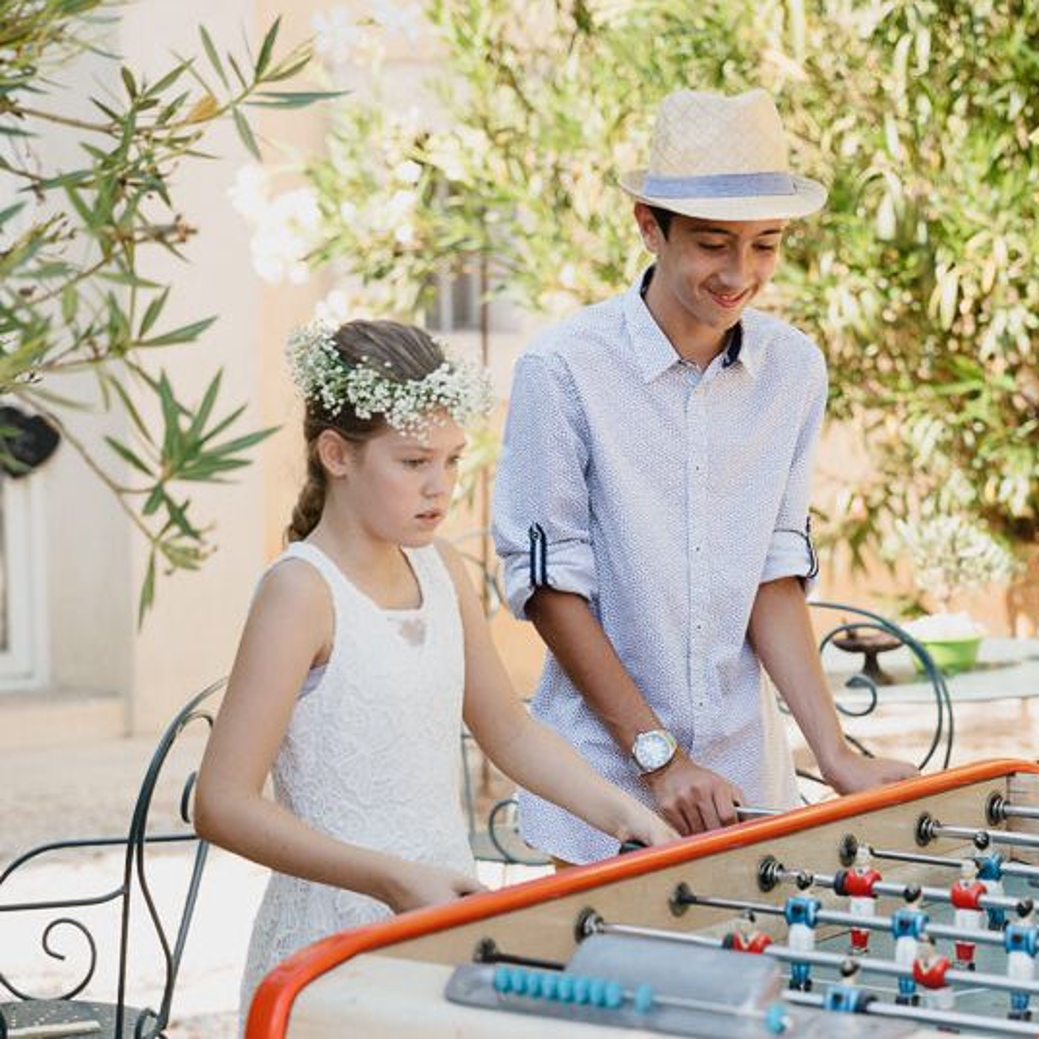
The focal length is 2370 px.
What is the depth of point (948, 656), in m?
6.227
